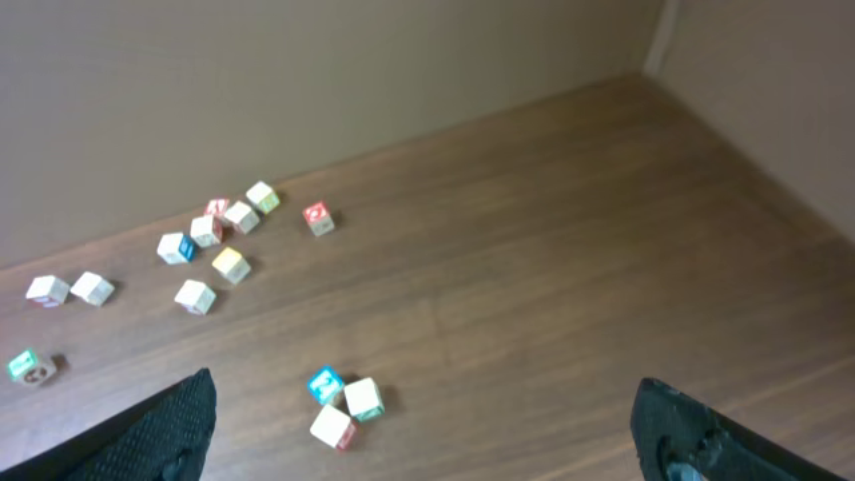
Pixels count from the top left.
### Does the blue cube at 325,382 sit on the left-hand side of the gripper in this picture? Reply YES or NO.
YES

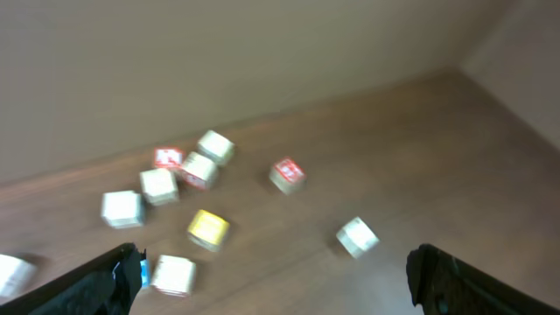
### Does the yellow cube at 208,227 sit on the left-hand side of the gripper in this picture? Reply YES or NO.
YES

